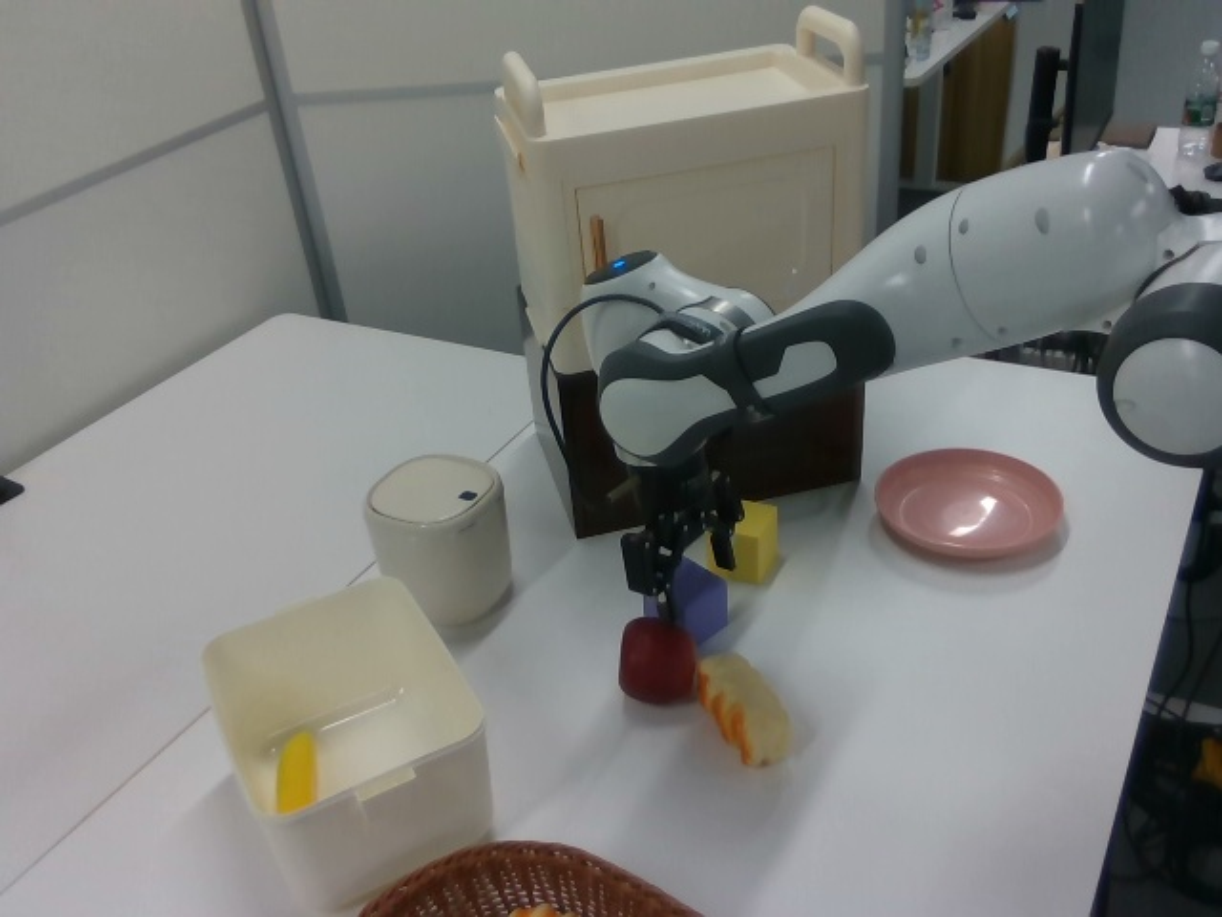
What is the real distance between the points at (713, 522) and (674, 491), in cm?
8.3
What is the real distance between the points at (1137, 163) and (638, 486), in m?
0.510
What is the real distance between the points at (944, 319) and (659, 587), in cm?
42.9
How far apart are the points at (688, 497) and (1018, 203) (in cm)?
43.7
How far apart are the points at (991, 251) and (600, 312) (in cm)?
35.5
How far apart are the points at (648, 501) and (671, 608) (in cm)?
11.2
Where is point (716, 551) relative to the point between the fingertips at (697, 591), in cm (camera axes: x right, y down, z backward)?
2.1, -3.8, -2.0
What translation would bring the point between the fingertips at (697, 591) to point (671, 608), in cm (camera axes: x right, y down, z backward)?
-2.9, 1.1, 4.4
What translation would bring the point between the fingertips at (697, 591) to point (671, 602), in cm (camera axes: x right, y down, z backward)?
-2.9, 0.6, 4.5
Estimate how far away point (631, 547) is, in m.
1.064
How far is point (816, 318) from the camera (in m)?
0.774
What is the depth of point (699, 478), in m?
1.058
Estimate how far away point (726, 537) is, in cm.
115.2
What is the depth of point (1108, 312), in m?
0.716
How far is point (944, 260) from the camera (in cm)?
73.9
